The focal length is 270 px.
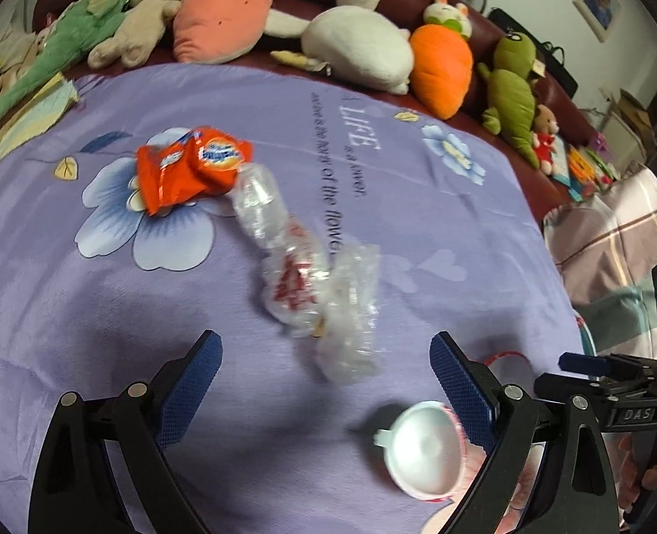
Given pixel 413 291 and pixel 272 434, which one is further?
pixel 413 291

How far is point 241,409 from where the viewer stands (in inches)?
5.18

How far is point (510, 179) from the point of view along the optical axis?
0.42m

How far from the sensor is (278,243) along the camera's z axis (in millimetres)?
159

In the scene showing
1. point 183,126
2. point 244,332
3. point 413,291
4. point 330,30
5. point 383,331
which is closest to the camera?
point 244,332

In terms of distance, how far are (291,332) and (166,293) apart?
0.08m

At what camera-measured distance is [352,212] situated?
0.775 ft

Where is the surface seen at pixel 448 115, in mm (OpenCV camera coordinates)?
(382, -476, 711)

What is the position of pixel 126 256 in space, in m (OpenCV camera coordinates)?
(-0.140, -0.006, 0.151)

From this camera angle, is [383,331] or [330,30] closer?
[383,331]

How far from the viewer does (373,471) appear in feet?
0.43

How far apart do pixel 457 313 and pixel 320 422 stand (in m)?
0.15

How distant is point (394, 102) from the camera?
0.56 m

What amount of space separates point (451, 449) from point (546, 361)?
198 millimetres

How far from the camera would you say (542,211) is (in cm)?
61.9

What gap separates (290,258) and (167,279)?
0.08 m

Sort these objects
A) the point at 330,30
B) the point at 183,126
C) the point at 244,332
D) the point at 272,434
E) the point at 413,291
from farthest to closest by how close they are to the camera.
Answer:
the point at 330,30, the point at 183,126, the point at 413,291, the point at 244,332, the point at 272,434

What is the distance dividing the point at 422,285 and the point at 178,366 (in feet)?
0.63

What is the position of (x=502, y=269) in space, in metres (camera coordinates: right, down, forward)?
(0.201, 0.003, 0.271)

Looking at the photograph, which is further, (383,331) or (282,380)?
(383,331)

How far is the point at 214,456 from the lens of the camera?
0.11 meters

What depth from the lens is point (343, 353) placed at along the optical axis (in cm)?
13.8

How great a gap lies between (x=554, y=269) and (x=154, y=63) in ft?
3.00
